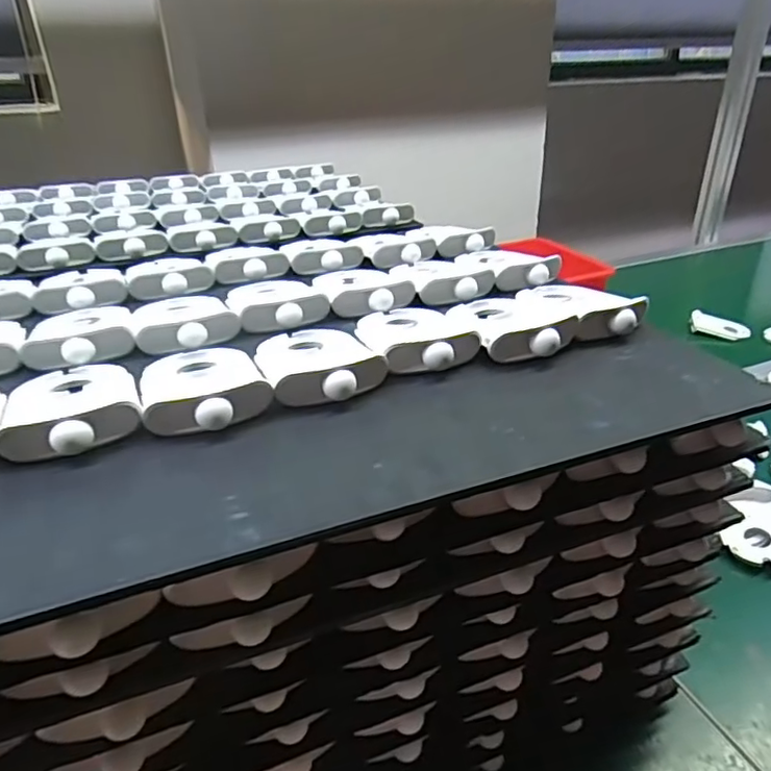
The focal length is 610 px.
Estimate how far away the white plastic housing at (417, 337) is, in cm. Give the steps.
Edge pixels: (362, 342), (477, 332)
Physical size ≈ 6.7 cm
Size in pixels = √((477 − 362)² + (342 − 332)²) = 115 px
Distance from the camera = focal length × physical size / size in pixels = 610 × 6.7 / 115 = 35.5 cm
